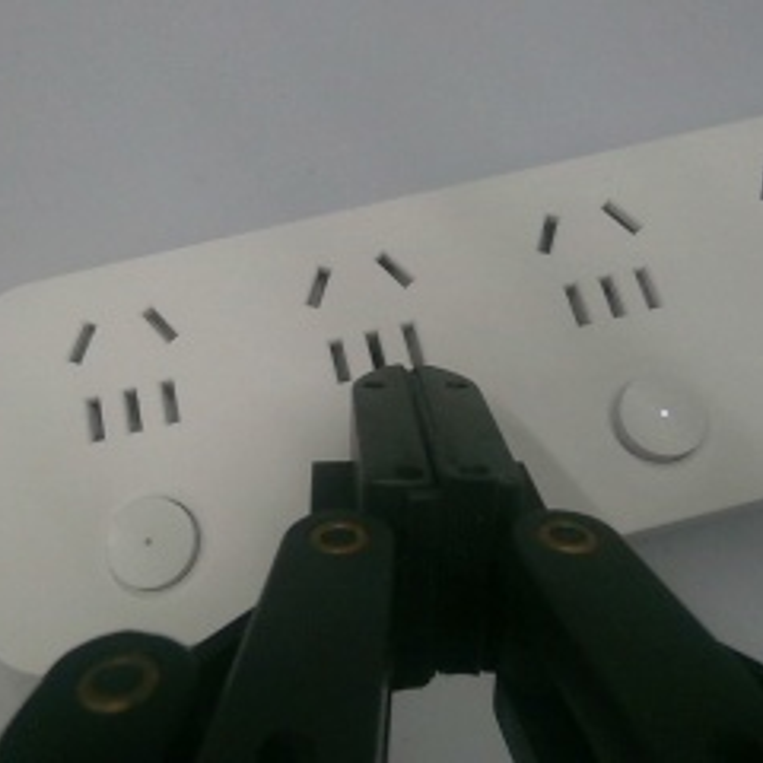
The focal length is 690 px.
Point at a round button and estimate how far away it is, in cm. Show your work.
Pixel: (659, 421)
Edges: (613, 402), (698, 444)
Size in the image = √((698 - 613)² + (444 - 402)²) = 95 px
Actual size ≈ 1.4 cm
Distance = focal length · actual size / size in the image = 690 · 1.4 / 95 = 10.2 cm
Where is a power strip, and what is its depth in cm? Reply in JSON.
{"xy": [488, 300], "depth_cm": 11.7}
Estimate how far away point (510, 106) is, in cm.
16.5
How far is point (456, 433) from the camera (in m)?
0.08
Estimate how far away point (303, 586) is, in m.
0.06
